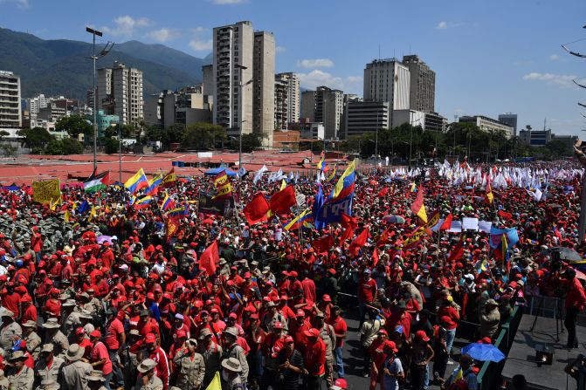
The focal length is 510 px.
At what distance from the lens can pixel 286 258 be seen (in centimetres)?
1320

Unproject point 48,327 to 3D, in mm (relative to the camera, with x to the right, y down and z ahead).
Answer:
(-3418, 1855, 7090)

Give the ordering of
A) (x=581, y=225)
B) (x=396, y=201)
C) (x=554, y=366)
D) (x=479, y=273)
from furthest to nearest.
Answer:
1. (x=396, y=201)
2. (x=581, y=225)
3. (x=479, y=273)
4. (x=554, y=366)

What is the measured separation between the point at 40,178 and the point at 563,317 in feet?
102

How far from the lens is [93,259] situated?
11312 millimetres

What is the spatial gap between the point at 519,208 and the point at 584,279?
15.7m

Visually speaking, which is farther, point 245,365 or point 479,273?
point 479,273

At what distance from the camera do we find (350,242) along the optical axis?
14852 millimetres

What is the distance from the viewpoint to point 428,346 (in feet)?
24.6

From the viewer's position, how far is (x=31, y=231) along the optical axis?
15.6 m

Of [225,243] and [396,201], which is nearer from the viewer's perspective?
[225,243]

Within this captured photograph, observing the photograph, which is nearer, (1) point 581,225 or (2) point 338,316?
(2) point 338,316

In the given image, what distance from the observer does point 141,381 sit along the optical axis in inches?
230

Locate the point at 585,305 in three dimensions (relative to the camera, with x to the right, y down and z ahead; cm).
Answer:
(556, 211, 964)

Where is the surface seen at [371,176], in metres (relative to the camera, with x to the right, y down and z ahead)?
(6.81, -1.59, 43.94)

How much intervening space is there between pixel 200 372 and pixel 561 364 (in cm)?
566

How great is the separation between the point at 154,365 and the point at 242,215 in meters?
15.3

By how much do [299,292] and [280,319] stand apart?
3.74ft

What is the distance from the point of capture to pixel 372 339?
27.1ft

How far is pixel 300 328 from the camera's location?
7453 mm

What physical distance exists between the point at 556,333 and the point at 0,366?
8.81m

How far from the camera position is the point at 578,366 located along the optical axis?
6438mm

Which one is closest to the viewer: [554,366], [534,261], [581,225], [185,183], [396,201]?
[554,366]
